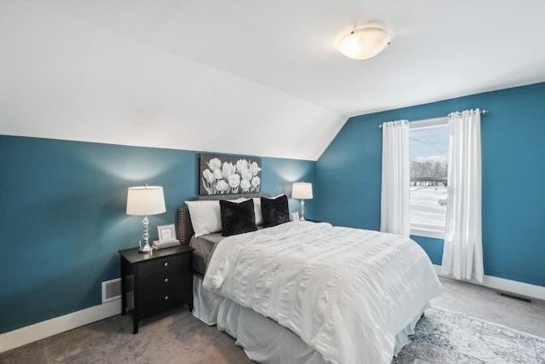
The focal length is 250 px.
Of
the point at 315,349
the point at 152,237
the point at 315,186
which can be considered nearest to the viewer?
the point at 315,349

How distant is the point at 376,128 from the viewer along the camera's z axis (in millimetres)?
4270

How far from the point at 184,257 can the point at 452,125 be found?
3797 millimetres

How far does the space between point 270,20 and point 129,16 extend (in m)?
0.96

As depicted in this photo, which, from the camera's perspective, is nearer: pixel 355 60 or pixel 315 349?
pixel 315 349

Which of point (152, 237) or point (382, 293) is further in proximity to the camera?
point (152, 237)

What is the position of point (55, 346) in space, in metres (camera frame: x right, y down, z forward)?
(-1.80, 1.37, 2.09)

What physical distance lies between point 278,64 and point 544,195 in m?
3.42

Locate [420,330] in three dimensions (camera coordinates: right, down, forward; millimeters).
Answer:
(1364, 1368, 2324)

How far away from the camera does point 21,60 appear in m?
1.80

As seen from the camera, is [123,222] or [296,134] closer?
[123,222]

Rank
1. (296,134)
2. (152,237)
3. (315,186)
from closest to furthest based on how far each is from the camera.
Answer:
(152,237), (296,134), (315,186)

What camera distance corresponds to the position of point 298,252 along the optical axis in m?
2.07

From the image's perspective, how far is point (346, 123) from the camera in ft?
15.3

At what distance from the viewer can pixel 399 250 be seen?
224 cm

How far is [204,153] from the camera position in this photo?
3340mm

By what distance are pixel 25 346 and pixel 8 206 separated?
1166 millimetres

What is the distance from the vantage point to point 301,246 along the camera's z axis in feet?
7.34

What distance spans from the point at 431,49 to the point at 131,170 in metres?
3.12

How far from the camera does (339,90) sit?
322 centimetres

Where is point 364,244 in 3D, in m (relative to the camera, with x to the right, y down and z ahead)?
(0.86, 0.58, 2.35)

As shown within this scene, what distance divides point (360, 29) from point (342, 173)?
3.09 meters

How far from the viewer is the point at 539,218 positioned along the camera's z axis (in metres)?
2.97
